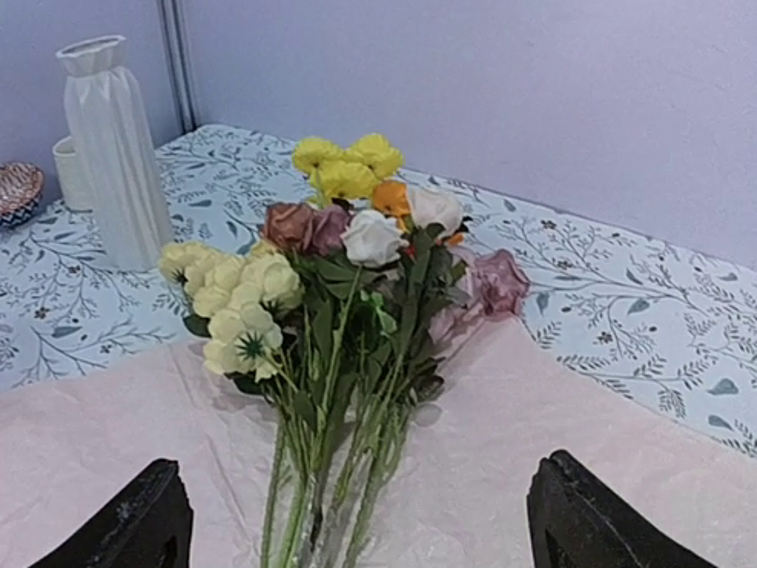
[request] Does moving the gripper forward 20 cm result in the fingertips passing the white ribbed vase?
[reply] no
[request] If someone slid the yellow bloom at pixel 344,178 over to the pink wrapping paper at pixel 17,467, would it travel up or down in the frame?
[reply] down
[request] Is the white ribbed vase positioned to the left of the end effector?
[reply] yes
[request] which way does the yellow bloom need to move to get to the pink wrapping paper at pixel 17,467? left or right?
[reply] left
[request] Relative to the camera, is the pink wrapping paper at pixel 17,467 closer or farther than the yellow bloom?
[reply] closer
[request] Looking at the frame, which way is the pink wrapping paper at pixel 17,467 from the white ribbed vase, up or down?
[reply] down
